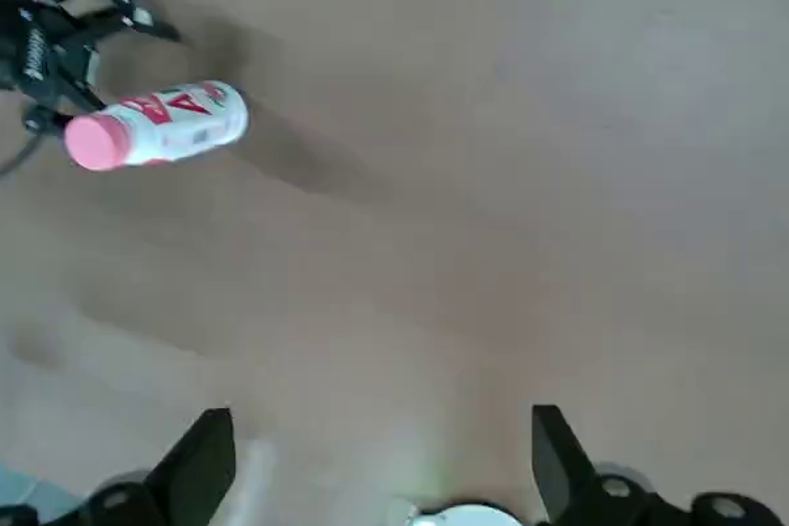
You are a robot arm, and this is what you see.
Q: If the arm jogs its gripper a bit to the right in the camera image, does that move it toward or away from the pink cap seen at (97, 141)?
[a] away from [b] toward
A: a
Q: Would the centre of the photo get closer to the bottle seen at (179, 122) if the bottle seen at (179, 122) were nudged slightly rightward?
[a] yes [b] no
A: a
